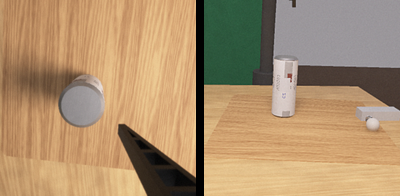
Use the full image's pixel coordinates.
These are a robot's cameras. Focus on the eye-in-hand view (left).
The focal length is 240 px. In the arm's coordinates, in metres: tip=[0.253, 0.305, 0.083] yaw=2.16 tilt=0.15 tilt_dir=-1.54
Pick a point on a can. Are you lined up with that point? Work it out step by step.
Can: at (82, 101)
Spot straight below the gripper: (64, 99)
Error right in the image ≈ 0.019 m
Error up in the image ≈ -0.003 m
Image right, in the arm's axes = (cos(yaw), sin(yaw)) = (cos(2.16), sin(2.16)) = (-0.556, 0.831)
Image up, in the arm's axes = (-sin(yaw), cos(yaw)) = (-0.831, -0.556)
Move = error right * image right + error up * image up = 0.019 * (-0.556, 0.831) + (-0.003) * (-0.831, -0.556) = (-0.008, 0.017) m
Goal = tip + move = (0.253, 0.305) + (-0.008, 0.017) = (0.245, 0.322) m
Length of the move = sqrt((-0.008)^2 + 0.017^2) = 0.019 m
Lined up (within 0.02 m)? 0.019 < 0.02, so yes
